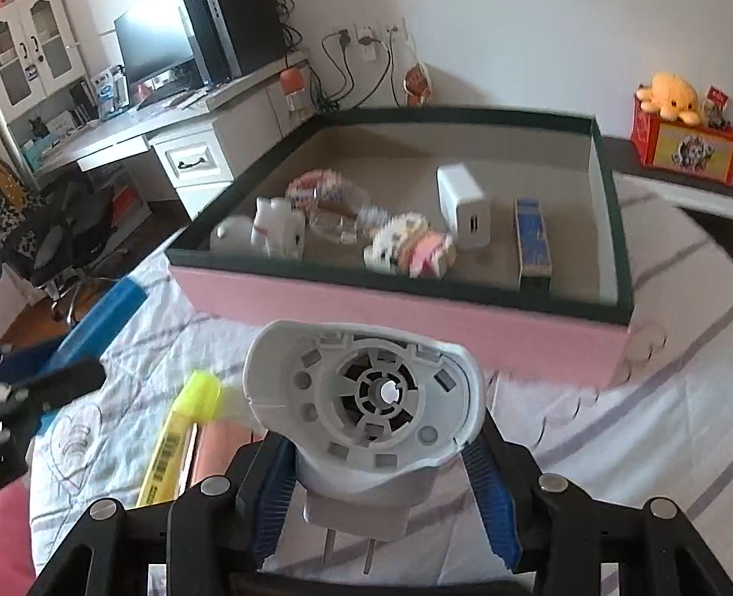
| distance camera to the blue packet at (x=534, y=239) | 23 centimetres |
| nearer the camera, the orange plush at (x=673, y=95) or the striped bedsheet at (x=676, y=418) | the striped bedsheet |
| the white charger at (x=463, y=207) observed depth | 24 centimetres |
